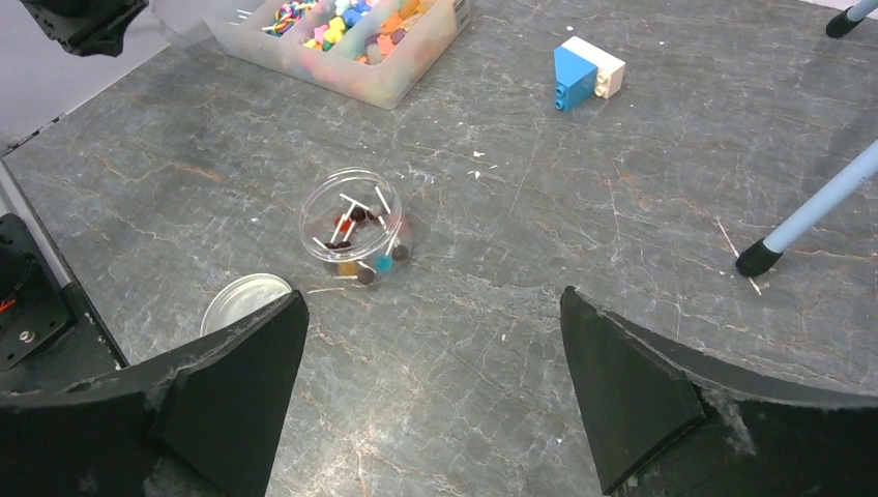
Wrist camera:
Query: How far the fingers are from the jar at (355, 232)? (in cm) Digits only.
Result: 27.0
